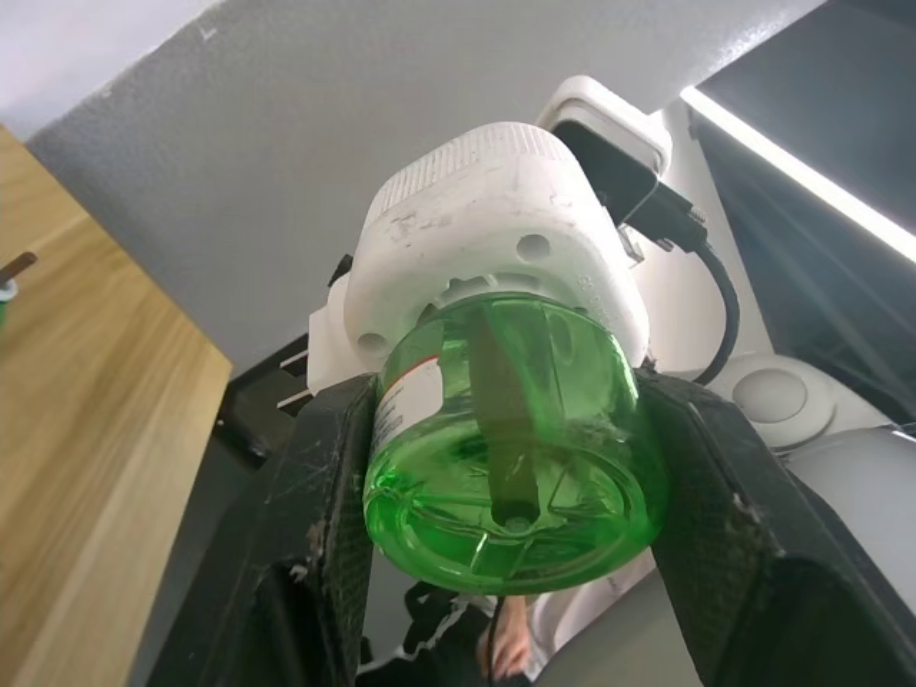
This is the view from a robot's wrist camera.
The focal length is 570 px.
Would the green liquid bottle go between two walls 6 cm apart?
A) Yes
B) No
A)
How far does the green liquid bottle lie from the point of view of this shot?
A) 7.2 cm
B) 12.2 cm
A)
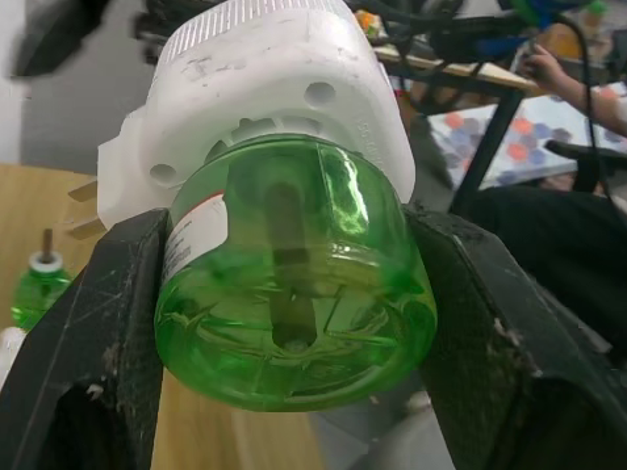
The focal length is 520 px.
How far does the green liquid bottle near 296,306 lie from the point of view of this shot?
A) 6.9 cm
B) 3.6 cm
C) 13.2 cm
A)
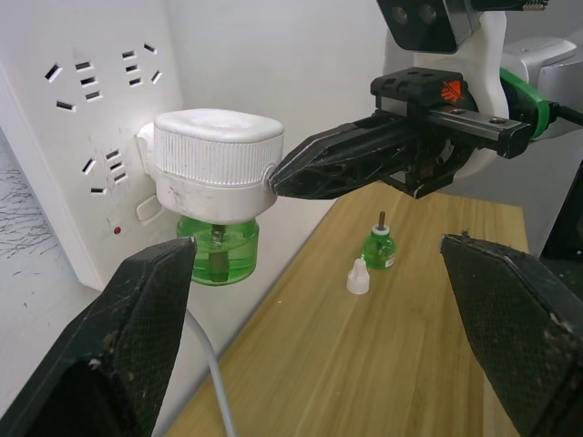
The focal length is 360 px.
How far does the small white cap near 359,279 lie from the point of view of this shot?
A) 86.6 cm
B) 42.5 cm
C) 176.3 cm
B)
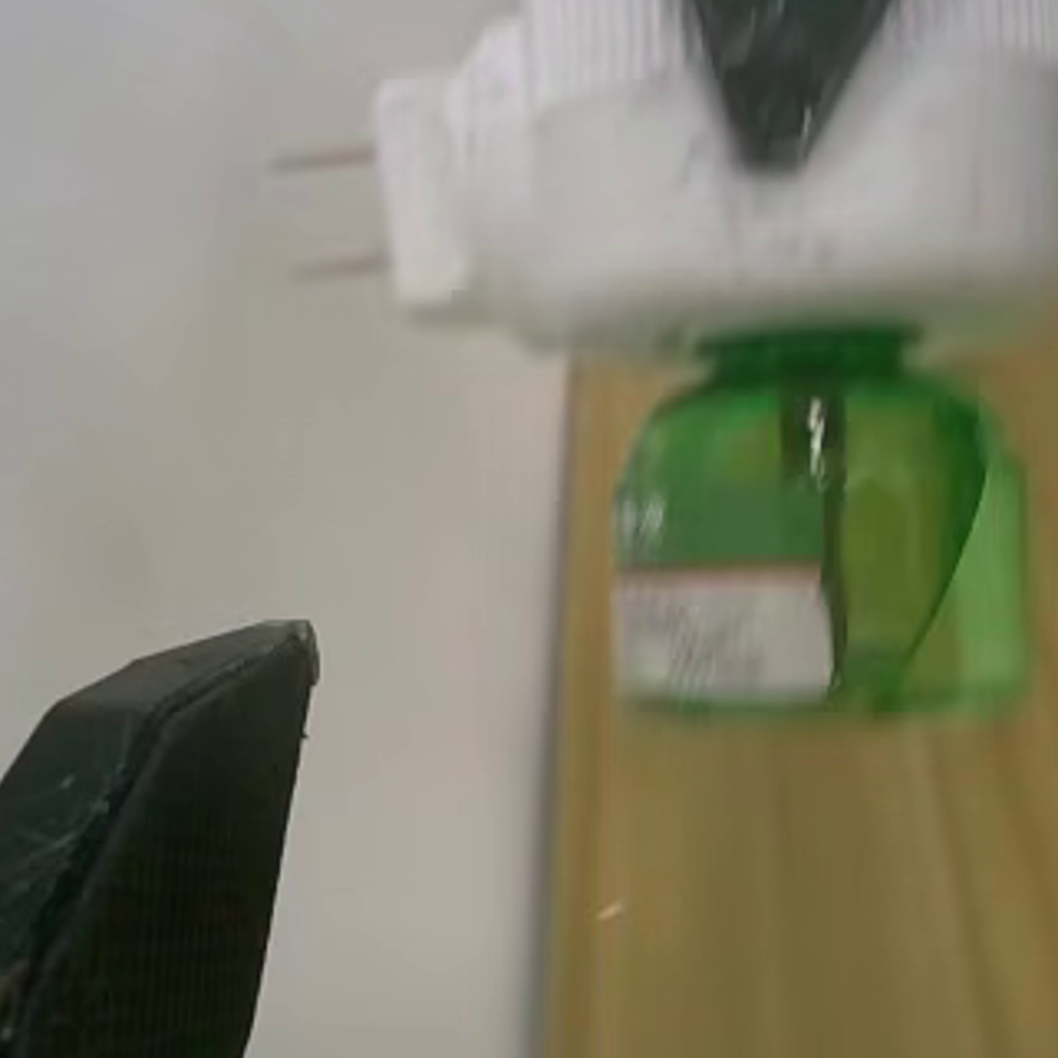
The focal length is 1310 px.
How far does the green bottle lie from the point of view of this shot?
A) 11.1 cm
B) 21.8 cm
A)
